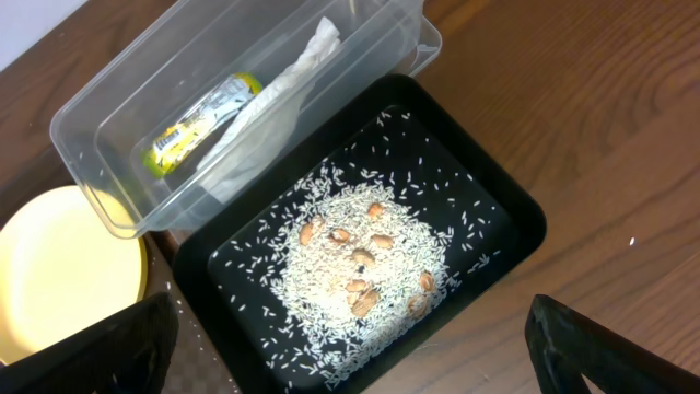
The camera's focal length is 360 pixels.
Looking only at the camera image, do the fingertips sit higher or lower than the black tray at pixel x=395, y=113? lower
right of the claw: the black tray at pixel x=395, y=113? yes
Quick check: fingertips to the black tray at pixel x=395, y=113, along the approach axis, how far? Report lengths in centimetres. around 27.0 cm
